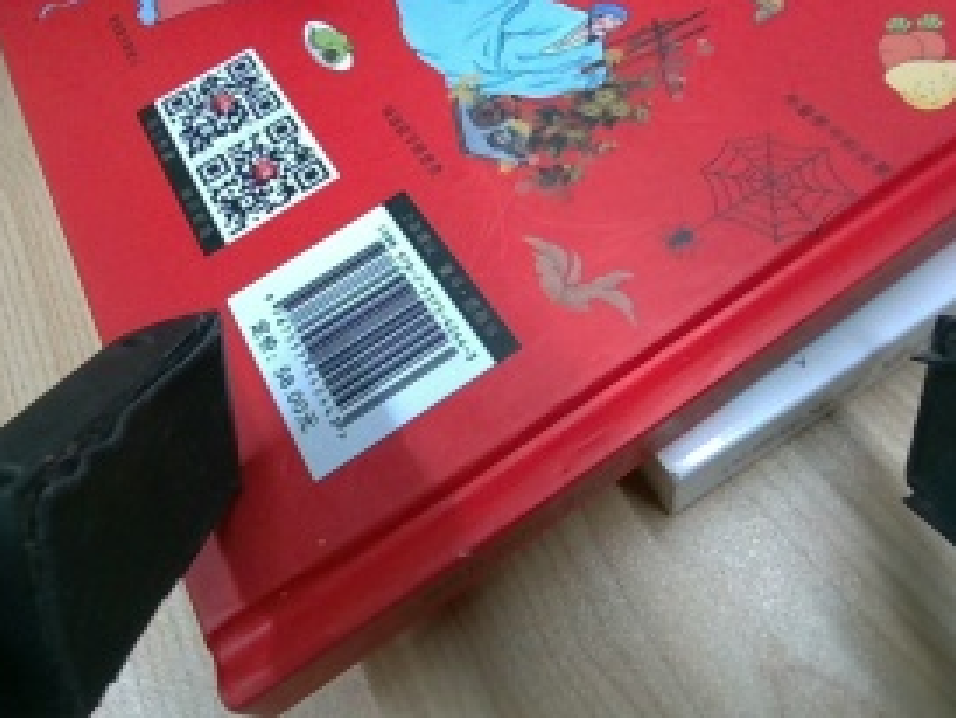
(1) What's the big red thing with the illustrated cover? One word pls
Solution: Book
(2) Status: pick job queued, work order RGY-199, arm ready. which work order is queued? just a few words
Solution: Work order RGY-199
(3) Does the item @ 369,330 have a width larger than 1.3 cm?
Solution: Yes.
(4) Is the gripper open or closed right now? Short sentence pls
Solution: The gripper is open, with its two black fingers well apart.
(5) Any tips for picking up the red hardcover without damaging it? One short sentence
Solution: Grip it firmly across its thickness with the covers held shut, and avoid scraping the printed surface.
